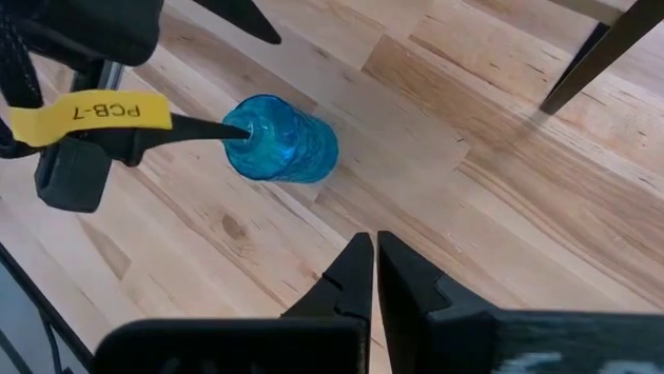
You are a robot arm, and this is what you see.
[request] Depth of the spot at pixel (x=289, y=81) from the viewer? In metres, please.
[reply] Approx. 0.334 m.
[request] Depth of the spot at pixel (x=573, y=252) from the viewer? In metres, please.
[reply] Approx. 0.250 m.
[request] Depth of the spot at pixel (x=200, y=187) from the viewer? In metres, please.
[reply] Approx. 0.369 m.
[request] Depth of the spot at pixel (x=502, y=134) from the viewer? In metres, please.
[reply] Approx. 0.267 m.
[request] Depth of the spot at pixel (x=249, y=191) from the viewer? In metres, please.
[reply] Approx. 0.348 m.
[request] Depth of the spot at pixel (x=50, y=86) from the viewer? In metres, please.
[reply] Approx. 0.458 m.
